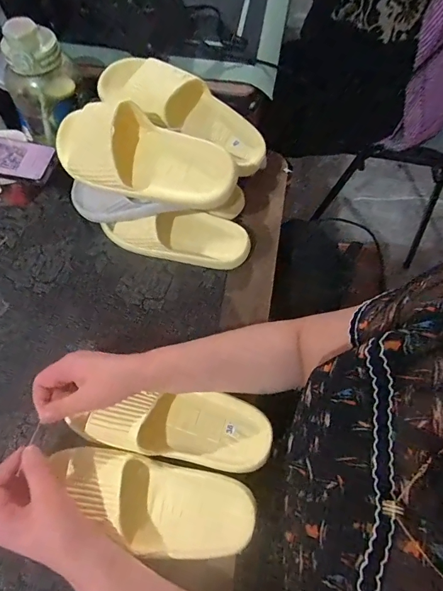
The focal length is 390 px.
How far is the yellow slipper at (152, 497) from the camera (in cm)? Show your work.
Opposite edges: (52, 465), (256, 514)
Real size parallel to the image plane: about 23.0 cm
Apparent size = sqrt((256 - 52)^2 + (514 - 465)^2) = 210 px
Distance = focal length * real size / apparent size = 390 * 23.0 / 210 = 42.7 cm
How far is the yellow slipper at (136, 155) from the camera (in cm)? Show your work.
Opposite edges: (58, 128), (237, 181)
Real size parallel to the image plane: about 23.8 cm
Apparent size = sqrt((237 - 58)^2 + (181 - 128)^2) = 187 px
Distance = focal length * real size / apparent size = 390 * 23.8 / 187 = 49.6 cm
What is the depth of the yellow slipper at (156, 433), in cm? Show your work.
Opposite edges: (65, 418), (266, 460)
Real size parallel to the image plane: about 24.4 cm
Apparent size = sqrt((266 - 65)^2 + (460 - 418)^2) = 205 px
Distance = focal length * real size / apparent size = 390 * 24.4 / 205 = 46.4 cm
